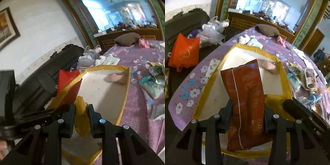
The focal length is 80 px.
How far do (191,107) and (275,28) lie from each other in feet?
2.527

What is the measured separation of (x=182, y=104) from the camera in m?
0.126

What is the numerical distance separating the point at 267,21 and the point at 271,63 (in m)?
1.099

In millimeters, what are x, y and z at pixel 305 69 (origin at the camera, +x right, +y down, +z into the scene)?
(254, -58, 272)

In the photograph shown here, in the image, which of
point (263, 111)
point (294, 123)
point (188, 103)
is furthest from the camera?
point (188, 103)

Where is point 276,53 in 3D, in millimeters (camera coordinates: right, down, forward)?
(159, -157, 383)

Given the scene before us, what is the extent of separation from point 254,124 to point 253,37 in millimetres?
453

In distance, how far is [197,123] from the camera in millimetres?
60

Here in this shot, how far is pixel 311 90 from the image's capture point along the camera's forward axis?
270mm

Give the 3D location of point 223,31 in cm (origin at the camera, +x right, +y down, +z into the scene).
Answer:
(-35.4, -76.2, 94.3)

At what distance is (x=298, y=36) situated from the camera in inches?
40.40

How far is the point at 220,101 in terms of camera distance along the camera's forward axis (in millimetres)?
149

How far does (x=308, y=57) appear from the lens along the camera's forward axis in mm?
649

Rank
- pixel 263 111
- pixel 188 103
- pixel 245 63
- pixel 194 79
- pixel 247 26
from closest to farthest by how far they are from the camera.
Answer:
pixel 263 111 < pixel 188 103 < pixel 194 79 < pixel 245 63 < pixel 247 26

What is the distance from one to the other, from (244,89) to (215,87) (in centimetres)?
7.5

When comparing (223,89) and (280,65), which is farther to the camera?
(280,65)

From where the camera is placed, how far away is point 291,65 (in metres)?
0.351

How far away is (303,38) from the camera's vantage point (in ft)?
3.302

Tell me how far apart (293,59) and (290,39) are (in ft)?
3.079

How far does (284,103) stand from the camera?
0.358 ft

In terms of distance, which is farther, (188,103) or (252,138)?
(188,103)

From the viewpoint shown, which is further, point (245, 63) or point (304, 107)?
point (245, 63)

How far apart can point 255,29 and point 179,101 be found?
67.4 cm
